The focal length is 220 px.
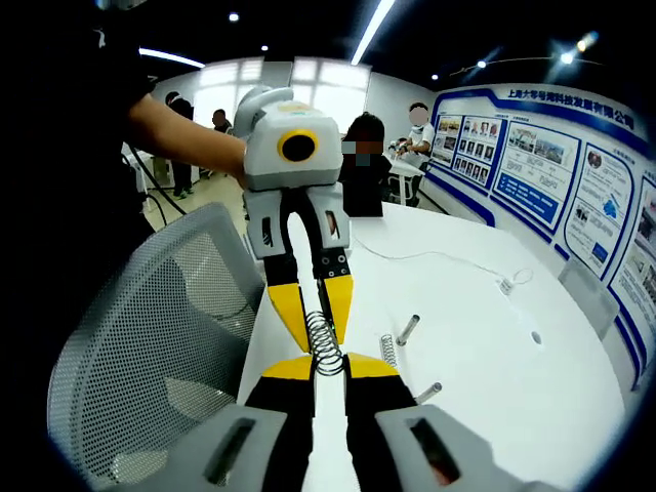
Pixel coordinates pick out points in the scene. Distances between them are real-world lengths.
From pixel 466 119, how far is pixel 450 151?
0.732m

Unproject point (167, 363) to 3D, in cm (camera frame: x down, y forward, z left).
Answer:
(12.6, 17.2, 18.9)

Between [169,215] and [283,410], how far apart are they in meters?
2.856

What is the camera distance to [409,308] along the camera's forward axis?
36.2 centimetres

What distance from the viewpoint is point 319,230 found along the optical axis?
0.161m

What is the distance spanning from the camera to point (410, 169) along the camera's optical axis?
202.8 cm

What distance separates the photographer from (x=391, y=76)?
10.698ft

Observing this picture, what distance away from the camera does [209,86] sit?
3.119m

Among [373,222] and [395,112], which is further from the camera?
[395,112]

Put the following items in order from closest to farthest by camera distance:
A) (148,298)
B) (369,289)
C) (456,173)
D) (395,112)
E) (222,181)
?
(148,298) → (369,289) → (456,173) → (222,181) → (395,112)

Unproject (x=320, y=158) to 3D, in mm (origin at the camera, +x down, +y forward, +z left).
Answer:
(-69, 145, 8)

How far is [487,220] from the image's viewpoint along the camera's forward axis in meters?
2.363

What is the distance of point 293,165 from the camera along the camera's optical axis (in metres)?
0.145

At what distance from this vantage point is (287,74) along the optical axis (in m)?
3.225

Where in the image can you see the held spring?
[323, 343]

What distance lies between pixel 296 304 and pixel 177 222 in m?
0.200

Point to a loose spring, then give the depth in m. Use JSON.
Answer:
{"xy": [387, 347], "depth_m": 0.280}

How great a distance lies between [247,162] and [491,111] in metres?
3.548

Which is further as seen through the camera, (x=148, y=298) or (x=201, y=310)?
(x=201, y=310)

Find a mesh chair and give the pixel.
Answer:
[144,337]
